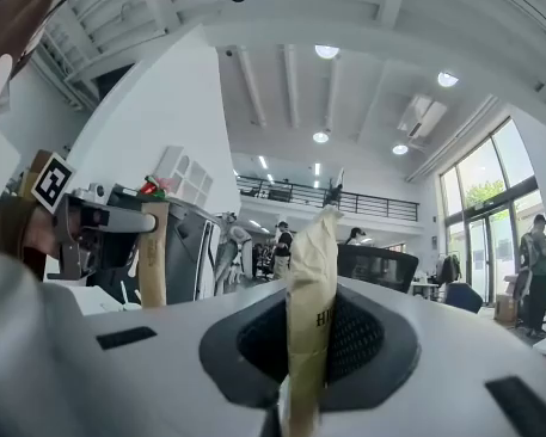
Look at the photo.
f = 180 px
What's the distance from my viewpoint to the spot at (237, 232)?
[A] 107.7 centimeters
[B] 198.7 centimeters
[B] 198.7 centimeters
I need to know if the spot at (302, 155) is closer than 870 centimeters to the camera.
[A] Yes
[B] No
[A] Yes
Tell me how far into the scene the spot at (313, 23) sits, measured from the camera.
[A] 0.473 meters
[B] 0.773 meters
[B] 0.773 meters
